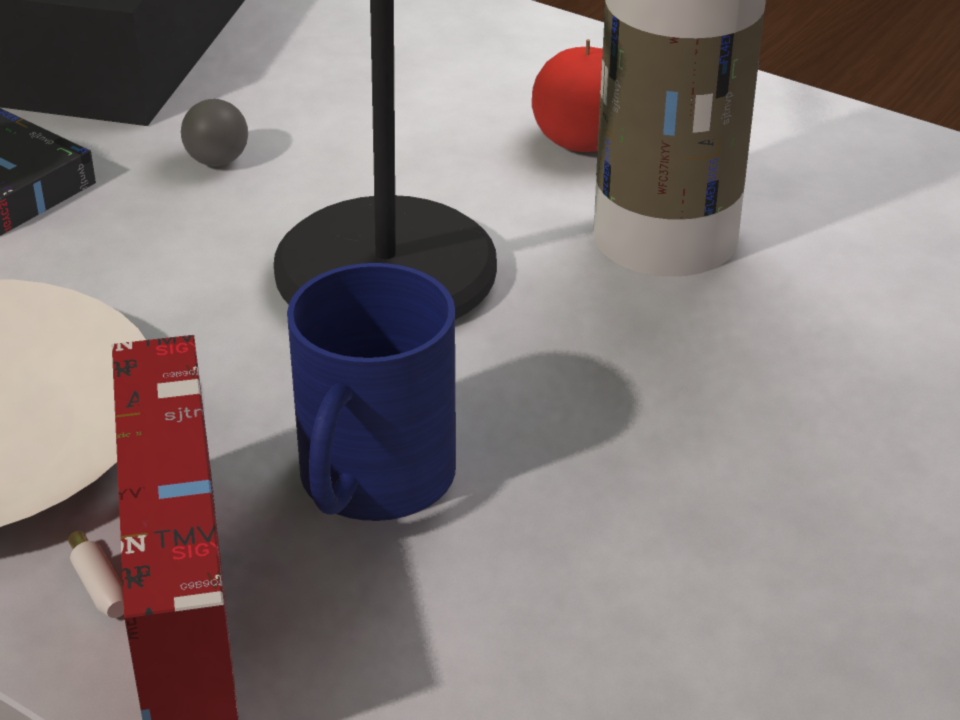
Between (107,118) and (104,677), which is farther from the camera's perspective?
(107,118)

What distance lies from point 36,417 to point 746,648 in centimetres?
38.7

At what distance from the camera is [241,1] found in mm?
1290

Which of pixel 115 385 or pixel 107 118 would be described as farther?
pixel 107 118

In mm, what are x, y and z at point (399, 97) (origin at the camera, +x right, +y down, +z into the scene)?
(-55, -180, 1182)

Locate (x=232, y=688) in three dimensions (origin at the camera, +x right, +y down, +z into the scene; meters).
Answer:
(-0.102, 0.135, 0.707)

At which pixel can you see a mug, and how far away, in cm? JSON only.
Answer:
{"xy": [374, 398], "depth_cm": 80.0}

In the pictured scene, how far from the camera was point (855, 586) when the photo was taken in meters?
0.81

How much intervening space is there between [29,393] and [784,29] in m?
2.41

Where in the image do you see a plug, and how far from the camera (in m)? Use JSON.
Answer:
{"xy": [97, 574], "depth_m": 0.797}

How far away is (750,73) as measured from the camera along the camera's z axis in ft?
3.13

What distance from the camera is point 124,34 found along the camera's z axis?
3.642 ft

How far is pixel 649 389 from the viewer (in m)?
0.93

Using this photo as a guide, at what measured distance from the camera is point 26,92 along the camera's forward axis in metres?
1.16

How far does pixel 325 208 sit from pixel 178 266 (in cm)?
9.4

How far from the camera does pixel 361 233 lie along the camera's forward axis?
3.336ft

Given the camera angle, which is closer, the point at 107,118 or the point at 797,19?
the point at 107,118

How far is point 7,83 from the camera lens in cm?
115.5

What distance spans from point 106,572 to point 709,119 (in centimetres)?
40.9
